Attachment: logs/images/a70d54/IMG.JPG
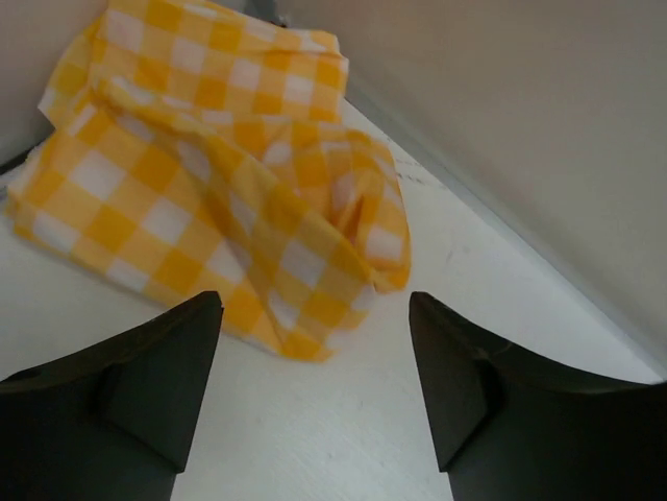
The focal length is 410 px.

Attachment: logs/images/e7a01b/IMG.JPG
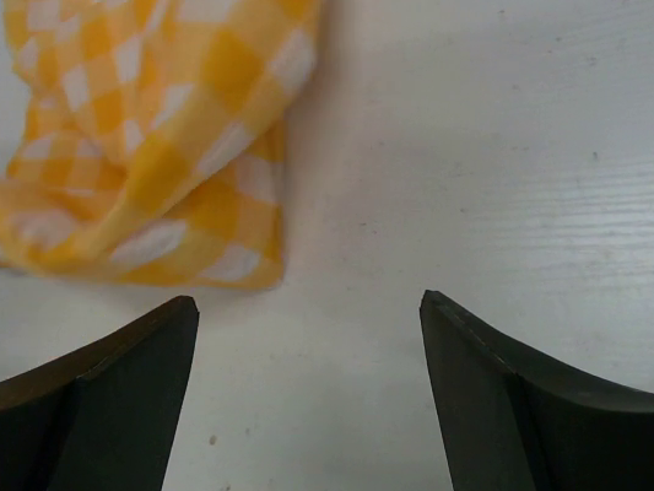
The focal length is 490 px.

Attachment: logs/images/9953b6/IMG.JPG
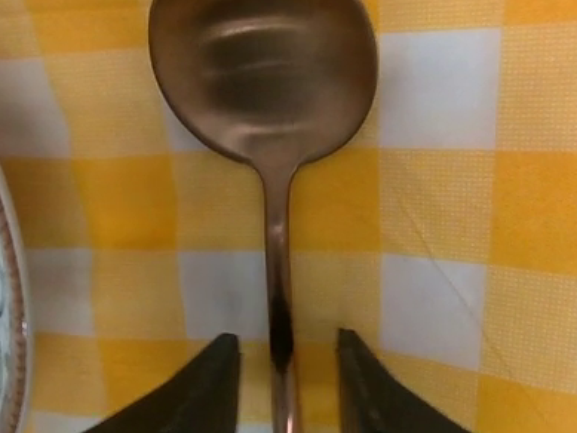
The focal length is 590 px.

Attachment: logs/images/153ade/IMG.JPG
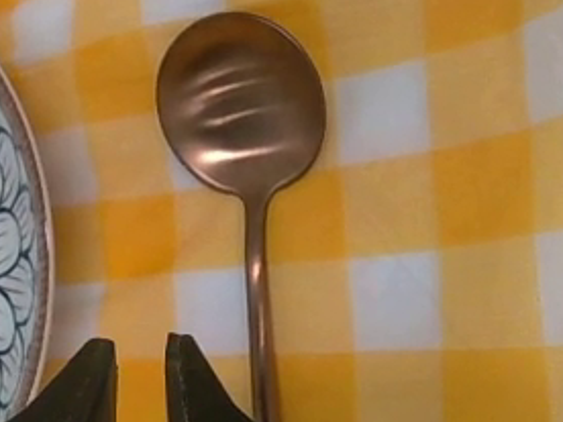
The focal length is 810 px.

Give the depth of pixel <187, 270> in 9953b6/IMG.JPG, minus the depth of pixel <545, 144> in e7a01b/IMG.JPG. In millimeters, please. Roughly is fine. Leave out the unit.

-61

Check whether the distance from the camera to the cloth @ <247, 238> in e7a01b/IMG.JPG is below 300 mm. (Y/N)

Y

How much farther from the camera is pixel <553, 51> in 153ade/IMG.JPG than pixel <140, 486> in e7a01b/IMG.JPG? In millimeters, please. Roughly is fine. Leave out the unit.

88

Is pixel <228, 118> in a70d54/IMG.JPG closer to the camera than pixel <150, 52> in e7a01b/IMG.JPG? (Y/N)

N

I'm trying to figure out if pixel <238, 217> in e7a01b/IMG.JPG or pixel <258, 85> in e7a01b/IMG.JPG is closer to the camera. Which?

pixel <258, 85> in e7a01b/IMG.JPG

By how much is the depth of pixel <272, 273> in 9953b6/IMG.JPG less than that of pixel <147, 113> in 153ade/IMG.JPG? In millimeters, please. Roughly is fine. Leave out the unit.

95

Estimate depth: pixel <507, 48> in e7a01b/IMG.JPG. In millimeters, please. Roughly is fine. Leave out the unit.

226

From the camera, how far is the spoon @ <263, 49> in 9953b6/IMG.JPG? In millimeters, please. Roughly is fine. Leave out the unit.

121

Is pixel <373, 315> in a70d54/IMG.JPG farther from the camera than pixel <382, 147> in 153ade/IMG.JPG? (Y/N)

Y

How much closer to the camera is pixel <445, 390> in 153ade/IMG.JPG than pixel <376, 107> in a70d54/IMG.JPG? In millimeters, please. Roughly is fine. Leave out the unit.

241

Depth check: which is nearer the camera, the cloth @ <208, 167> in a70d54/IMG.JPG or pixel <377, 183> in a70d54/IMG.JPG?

cloth @ <208, 167> in a70d54/IMG.JPG

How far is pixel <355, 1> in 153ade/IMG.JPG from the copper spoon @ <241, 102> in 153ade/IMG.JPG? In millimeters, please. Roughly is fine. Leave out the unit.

40

